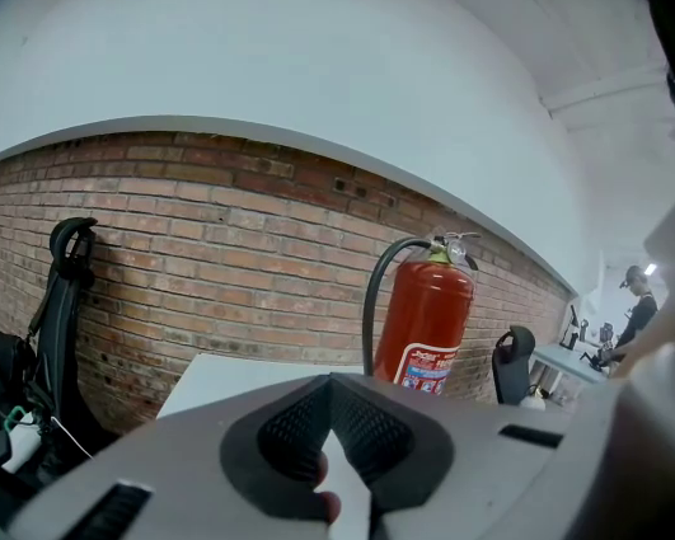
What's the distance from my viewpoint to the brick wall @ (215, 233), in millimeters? About 512 mm
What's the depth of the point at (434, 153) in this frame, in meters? About 0.524 m
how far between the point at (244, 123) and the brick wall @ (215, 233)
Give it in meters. About 0.316 m
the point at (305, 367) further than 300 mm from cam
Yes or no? Yes
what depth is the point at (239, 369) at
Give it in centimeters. About 51.1 cm
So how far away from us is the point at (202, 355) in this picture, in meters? About 0.516 m
